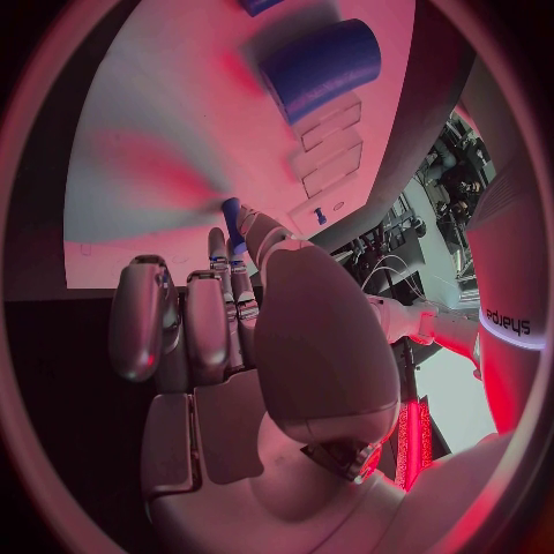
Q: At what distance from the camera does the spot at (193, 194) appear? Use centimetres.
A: 11.5
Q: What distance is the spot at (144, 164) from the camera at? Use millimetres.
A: 70
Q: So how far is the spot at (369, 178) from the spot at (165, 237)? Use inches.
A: 12.0
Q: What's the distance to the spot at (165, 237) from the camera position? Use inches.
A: 5.4
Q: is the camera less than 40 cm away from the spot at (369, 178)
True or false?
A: true
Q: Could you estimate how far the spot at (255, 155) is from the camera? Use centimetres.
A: 11.1
